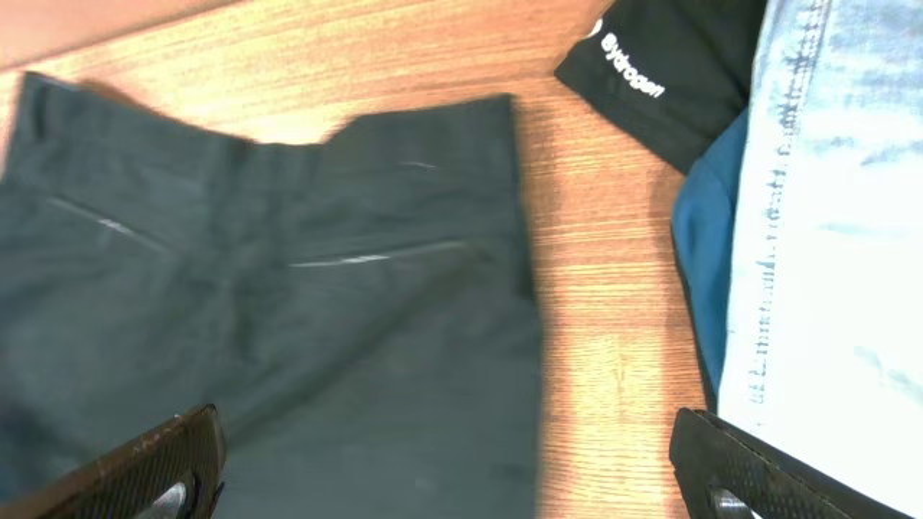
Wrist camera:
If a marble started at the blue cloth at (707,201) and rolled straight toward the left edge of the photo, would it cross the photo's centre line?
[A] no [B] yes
[B]
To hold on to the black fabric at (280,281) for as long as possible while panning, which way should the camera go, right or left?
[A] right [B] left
[B]
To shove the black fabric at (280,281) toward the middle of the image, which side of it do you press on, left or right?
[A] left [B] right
[A]
